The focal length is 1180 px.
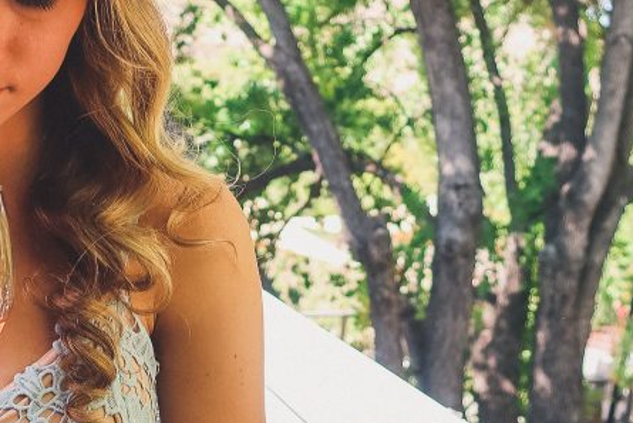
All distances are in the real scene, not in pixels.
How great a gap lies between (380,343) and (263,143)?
6.09 ft

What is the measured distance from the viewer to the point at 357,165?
8.04 m

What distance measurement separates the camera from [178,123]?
6.57 feet

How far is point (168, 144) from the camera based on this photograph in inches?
65.8

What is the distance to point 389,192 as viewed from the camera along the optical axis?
9.78 metres

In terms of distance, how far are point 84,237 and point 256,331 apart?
254mm

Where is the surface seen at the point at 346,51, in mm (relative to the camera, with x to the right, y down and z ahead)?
(212, -1150, 8506)

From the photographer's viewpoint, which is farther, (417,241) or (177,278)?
(417,241)

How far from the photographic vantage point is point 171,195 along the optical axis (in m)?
1.58

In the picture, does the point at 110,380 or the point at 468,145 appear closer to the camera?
the point at 110,380

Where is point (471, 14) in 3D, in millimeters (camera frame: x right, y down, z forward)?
(1105, -1409, 8526)

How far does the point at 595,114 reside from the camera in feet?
21.2

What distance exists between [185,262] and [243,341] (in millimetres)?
125

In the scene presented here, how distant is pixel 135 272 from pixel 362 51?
6971 mm

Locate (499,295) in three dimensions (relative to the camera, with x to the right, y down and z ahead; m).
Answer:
(1.22, 0.56, 8.07)

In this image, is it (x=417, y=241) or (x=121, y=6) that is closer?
(x=121, y=6)

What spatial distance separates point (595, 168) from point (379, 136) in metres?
2.95

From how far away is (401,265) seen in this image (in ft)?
28.0

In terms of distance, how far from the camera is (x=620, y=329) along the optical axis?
13589mm

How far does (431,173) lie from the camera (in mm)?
10236

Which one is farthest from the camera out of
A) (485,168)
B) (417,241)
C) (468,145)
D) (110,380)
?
(485,168)

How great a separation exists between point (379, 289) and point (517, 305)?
5.89 ft

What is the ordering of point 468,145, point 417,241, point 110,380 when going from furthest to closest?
point 417,241, point 468,145, point 110,380
